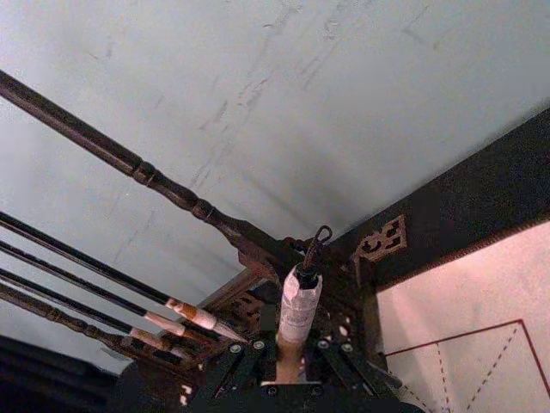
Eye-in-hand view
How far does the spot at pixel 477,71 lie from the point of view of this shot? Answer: roughly 23.9 cm
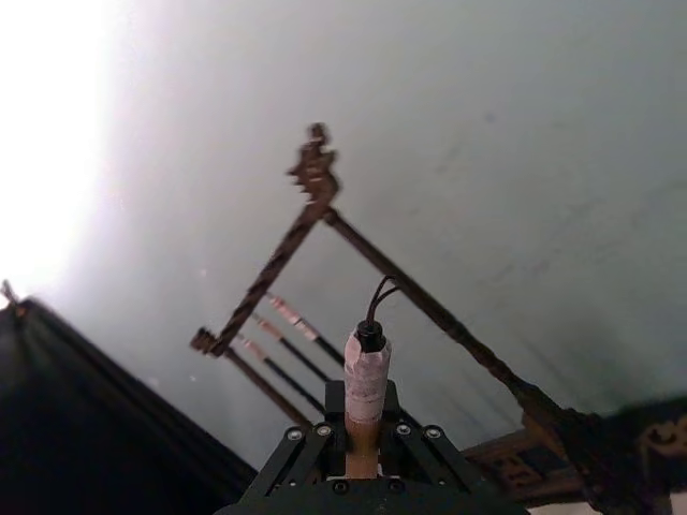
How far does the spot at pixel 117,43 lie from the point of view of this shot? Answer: roughly 46.2 cm
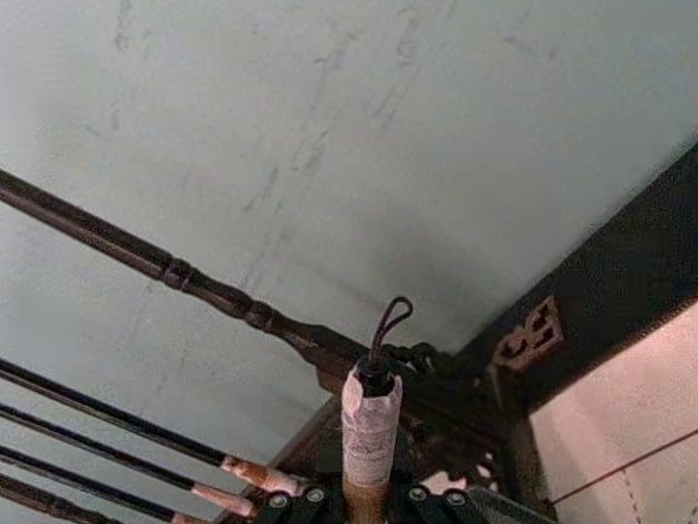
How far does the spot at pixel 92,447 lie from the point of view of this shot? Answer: roughly 30.2 cm
